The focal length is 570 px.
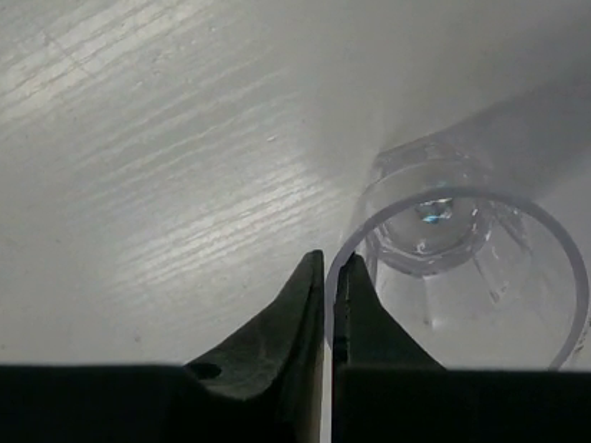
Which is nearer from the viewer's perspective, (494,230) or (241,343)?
(241,343)

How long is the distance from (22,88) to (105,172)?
1.56 inches

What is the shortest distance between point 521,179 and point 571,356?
0.08 meters

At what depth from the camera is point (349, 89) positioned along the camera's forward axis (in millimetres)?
186

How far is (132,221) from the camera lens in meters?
0.22

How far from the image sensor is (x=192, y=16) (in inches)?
7.25

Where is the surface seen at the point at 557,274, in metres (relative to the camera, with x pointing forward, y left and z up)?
(0.199, -0.096, -0.020)

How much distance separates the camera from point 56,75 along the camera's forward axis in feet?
0.66

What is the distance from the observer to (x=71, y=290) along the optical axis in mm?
236

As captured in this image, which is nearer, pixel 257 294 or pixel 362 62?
pixel 362 62

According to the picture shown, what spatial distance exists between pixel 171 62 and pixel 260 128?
0.04m

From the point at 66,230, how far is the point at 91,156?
33 millimetres

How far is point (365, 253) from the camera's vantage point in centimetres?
20.5

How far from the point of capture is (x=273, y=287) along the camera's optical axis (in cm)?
22.1

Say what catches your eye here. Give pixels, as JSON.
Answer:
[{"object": "small clear glass", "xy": [502, 287]}]

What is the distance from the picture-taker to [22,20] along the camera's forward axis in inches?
7.63

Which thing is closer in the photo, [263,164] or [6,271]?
[263,164]

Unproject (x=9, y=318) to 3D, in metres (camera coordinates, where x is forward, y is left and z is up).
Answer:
(0.246, 0.117, -0.040)
